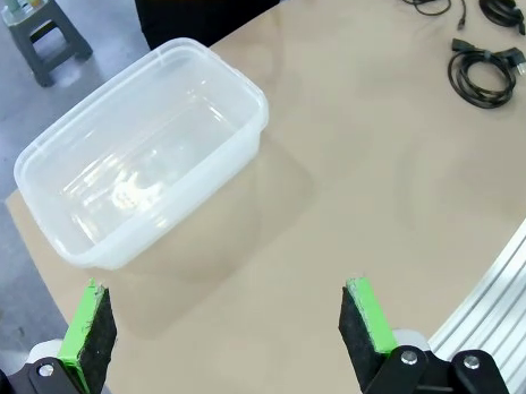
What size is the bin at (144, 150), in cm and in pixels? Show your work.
Actual size ≈ 33.3 cm
Edges: (42, 231), (241, 74)
Size in pixels = √((241 - 42)² + (231 - 74)²) = 253 px
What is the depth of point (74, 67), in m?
2.03
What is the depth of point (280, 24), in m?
0.74
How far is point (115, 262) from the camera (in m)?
0.53
